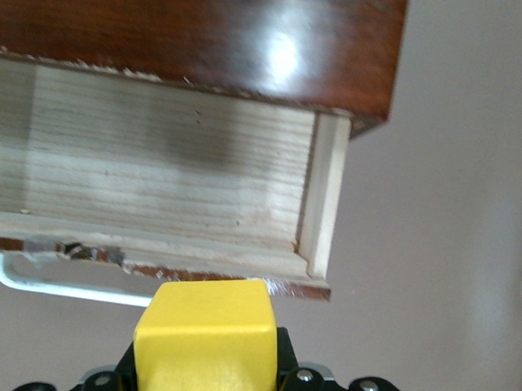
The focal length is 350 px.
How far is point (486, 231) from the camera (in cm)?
43.7
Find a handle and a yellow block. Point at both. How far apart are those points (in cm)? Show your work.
Handle: at (4, 269), depth ≈ 25.8 cm
Yellow block: at (206, 341), depth ≈ 11.9 cm
Offset in the image plane ≈ 16.3 cm
Depth offset = 25.8 - 11.9 = 13.9 cm
Straight-line distance = sqrt(offset in the image plane^2 + depth offset^2) = sqrt(16.3^2 + 13.9^2) = 21.4 cm
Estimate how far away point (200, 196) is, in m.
0.30
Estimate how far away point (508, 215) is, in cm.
43.8
